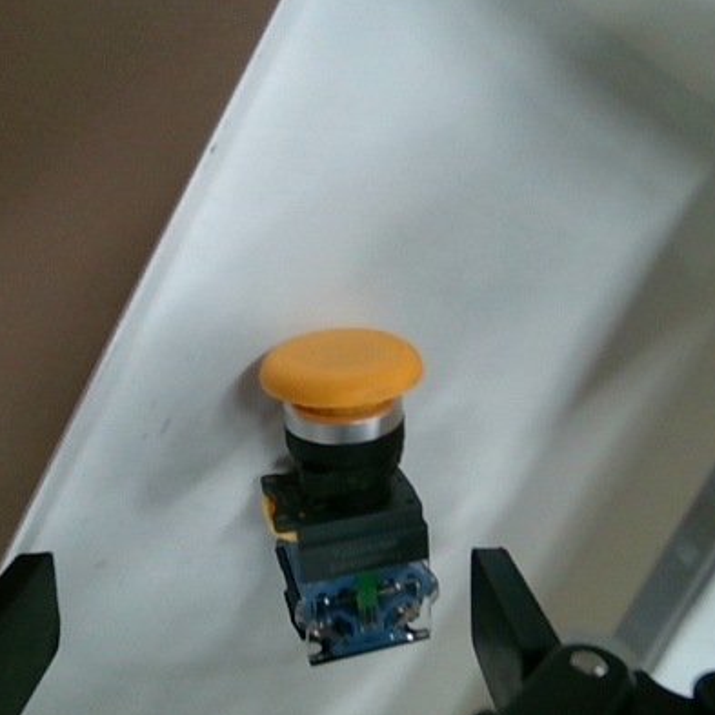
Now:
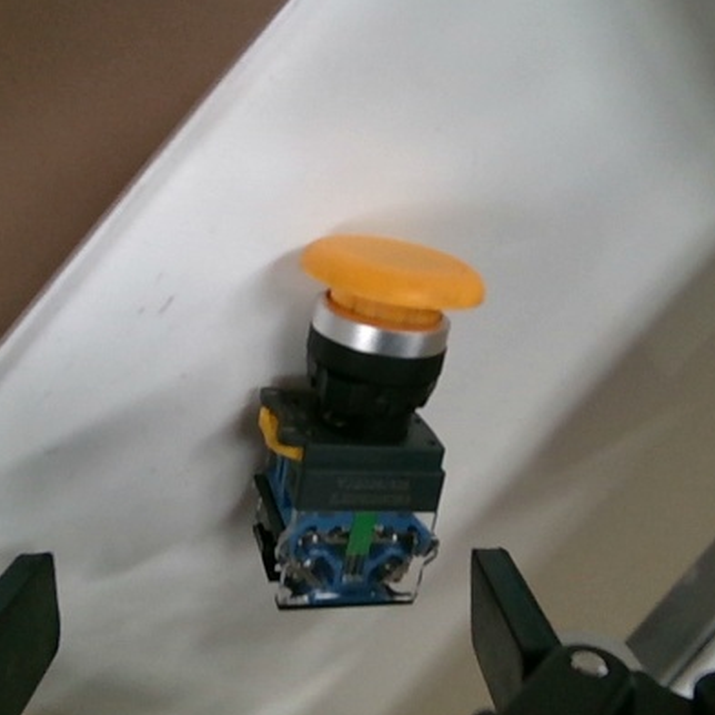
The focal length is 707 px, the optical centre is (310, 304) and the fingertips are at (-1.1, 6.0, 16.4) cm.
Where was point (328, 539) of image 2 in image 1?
[338, 600]
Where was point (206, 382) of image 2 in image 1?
[215, 480]
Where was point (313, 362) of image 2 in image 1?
[292, 455]
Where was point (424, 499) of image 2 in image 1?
[415, 550]
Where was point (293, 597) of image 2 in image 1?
[323, 652]
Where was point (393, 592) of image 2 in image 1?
[412, 630]
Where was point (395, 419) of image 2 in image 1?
[371, 490]
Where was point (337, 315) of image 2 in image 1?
[300, 417]
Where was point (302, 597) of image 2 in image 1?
[329, 651]
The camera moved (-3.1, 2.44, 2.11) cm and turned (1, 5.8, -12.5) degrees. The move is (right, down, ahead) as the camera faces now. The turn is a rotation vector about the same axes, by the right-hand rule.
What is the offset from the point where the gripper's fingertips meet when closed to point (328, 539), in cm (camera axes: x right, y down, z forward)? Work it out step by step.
In image 1: (338, 600)
Lens distortion: small
Corrected for the turn = (338, 600) rotated by (-1, -5.8, 12.5) degrees = (200, 607)
Parallax in x = 200 - 328 = -128 px
Pixels from centre = 200 - 310 = -110 px
Depth = (focal length * move right - pixels from centre * move ahead) / parallax = (707 * (-3.1) - (-110) * 2.11) / (-128) = (-2191.7 - (-232.1)) / (-128) = -1959.6 / (-128) = 15.3 cm
Right of the camera = (x - centre x) * depth / focal length = (328 - 310) * 15.3 / 707 = 0.4 cm
Down from the camera = (y - centre y) * depth / focal length = (539 - 304) * 15.3 / 707 = 5.1 cm
Offset = (right, down, depth) - fingertips = (0.4, 5.1, 15.3) - (-1.1, 6.0, 16.4) = (1.5, -0.9, -1.1) cm
If I closed now, would that point be between the fingertips? yes
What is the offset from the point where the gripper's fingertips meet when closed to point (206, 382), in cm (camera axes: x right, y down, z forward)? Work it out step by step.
In image 1: (215, 480)
Lens distortion: small
Corrected for the turn = (215, 480) rotated by (-1, -5.8, 12.5) degrees = (102, 464)
Parallax in x = 102 - 206 = -104 px
Pixels from centre = 102 - 310 = -208 px
Depth = (focal length * move right - pixels from centre * move ahead) / parallax = (707 * (-3.1) - (-208) * 2.11) / (-104) = (-2191.7 - (-438.88)) / (-104) = -1752.82 / (-104) = 16.9 cm
Right of the camera = (x - centre x) * depth / focal length = (206 - 310) * 16.9 / 707 = -2.5 cm
Down from the camera = (y - centre y) * depth / focal length = (382 - 304) * 16.9 / 707 = 1.9 cm
Offset = (right, down, depth) - fingertips = (-2.5, 1.9, 16.9) - (-1.1, 6.0, 16.4) = (-1.4, -4.1, 0.5) cm
If I closed now, would that point be between the fingertips? no
